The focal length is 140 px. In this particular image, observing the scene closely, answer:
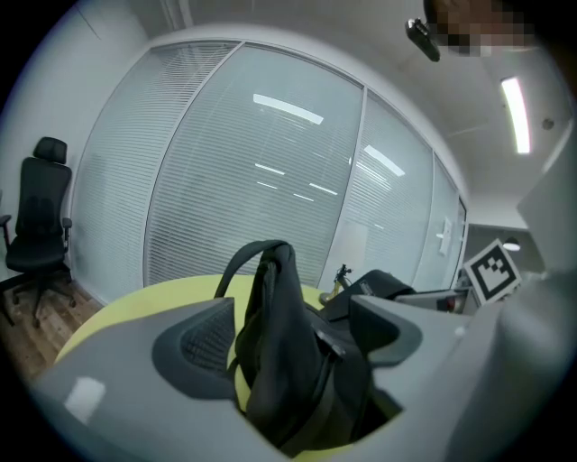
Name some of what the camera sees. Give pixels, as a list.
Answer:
- backpack (279,362)
- office chair (41,217)

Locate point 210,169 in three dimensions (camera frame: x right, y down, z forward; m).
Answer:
(-0.415, -0.321, 0.617)

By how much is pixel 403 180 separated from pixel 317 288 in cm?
111.4

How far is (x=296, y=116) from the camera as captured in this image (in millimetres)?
686

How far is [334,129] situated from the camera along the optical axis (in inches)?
29.39

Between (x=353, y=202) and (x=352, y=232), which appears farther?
(x=353, y=202)

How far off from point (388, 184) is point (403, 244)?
54.1 centimetres

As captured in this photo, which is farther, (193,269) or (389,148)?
(389,148)

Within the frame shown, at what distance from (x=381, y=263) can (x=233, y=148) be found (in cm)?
125.9

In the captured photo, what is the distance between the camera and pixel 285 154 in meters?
0.699

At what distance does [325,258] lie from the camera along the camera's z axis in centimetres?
79.8

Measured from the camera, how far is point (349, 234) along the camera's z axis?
53.5 centimetres

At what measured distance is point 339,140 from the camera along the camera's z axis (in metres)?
0.760

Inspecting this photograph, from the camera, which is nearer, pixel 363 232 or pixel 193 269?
pixel 363 232

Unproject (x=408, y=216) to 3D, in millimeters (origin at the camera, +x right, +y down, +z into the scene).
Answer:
(1038, -126, 964)

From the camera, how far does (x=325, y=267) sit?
2.618 ft

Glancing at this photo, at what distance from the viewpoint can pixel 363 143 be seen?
79.7 centimetres

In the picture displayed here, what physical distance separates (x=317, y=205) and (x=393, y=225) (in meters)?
0.681
